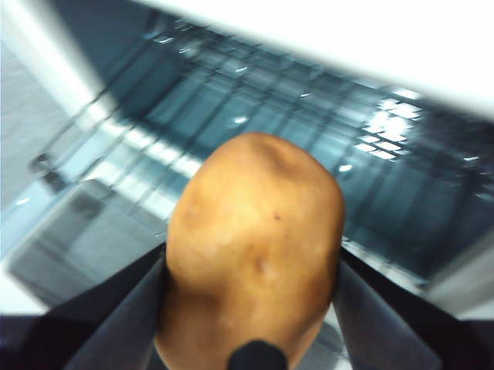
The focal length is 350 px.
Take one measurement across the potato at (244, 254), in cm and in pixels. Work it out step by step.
Actual span ≈ 5.0 cm
Endpoints: (168, 245), (336, 265)
Apparent span = √((336 − 168)² + (265 − 245)²) = 169 px
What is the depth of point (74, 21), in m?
0.226
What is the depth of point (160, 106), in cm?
31.4
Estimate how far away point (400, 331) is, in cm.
8.3
